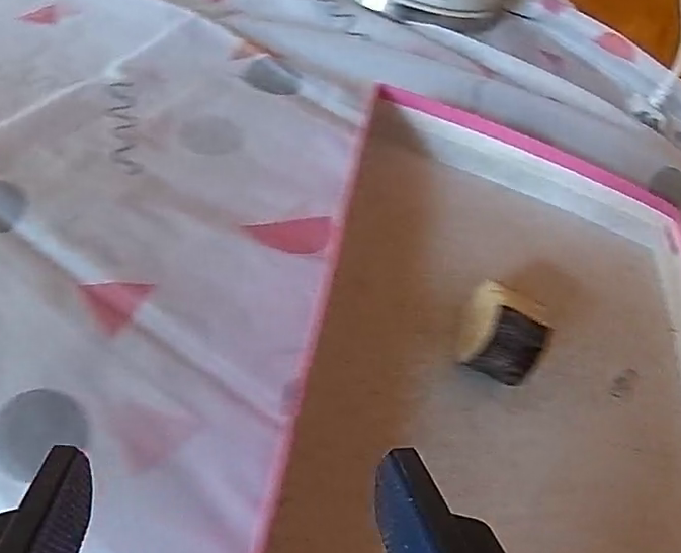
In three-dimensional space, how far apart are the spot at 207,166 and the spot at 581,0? Roughly 16.6 in in a straight line.
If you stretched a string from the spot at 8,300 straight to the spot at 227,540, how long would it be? 4.3 in or so.
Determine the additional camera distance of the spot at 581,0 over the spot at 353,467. Roughly 12.2 in farther from the camera.
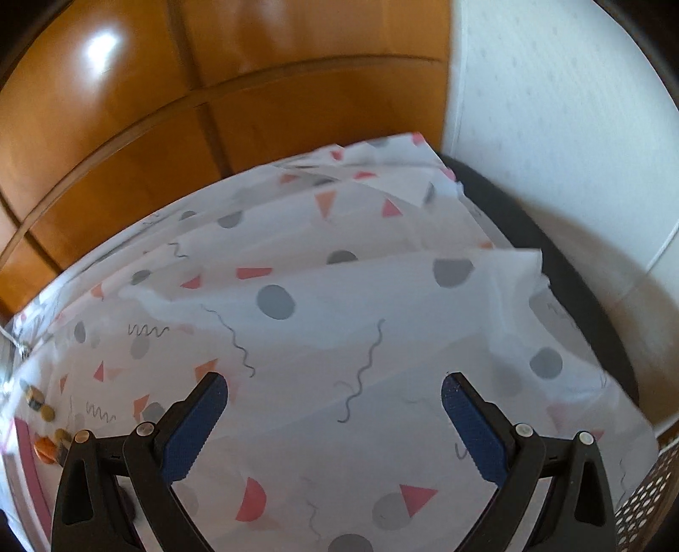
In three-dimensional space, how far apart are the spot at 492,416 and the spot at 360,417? Roughly 4.6 in in a straight line.
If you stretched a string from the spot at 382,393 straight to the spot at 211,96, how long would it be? 14.9 in or so.
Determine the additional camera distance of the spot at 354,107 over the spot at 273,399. Roughly 4.9 in farther from the camera.
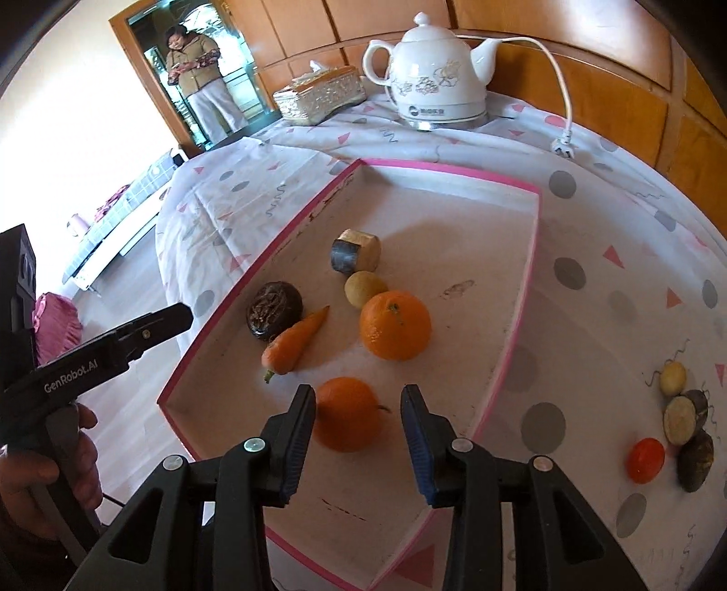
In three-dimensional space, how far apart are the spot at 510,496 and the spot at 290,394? Roughly 5.6 in in a straight line.
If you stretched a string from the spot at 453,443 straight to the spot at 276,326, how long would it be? 5.5 in or so.
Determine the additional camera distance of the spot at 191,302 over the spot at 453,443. Roughly 7.3 in farther from the camera.
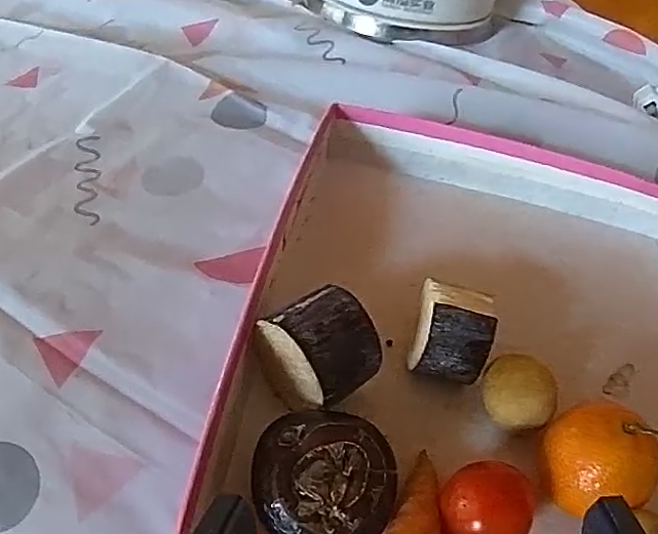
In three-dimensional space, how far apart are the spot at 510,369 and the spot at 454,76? Roughly 9.2 in in a straight line.
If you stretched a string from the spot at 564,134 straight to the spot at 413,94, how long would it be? 3.6 in or so.
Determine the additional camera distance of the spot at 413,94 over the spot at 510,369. Roughly 6.1 in farther from the camera.
